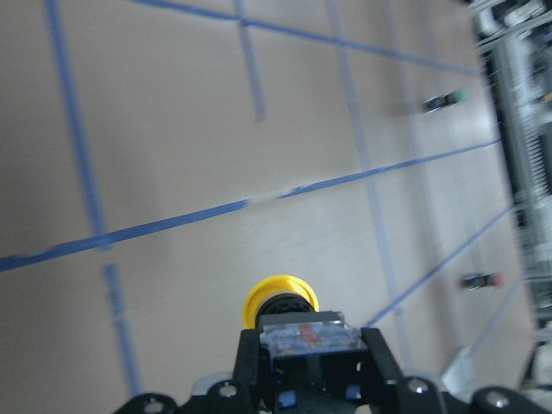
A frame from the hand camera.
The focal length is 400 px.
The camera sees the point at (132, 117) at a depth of 16.6 inches.
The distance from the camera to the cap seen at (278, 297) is 7.5 inches.
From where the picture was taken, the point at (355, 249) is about 29.1 inches away.
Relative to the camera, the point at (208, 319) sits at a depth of 17.9 inches.
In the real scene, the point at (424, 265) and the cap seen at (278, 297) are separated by 34.1 inches, point to point.
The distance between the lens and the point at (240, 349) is 5.5 inches.
